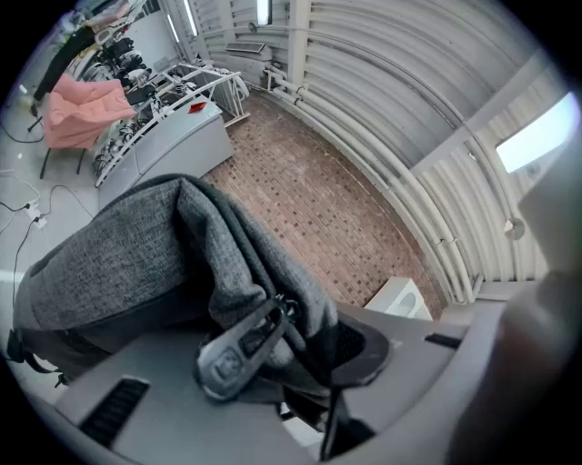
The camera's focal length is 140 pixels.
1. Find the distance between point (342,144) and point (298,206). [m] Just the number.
0.90
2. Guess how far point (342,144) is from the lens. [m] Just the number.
1.35
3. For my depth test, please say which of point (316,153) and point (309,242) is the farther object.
point (316,153)
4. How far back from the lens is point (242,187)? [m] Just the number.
1.36
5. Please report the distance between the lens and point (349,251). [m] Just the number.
1.28
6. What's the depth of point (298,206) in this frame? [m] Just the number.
1.34
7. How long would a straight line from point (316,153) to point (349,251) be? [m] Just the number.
1.19
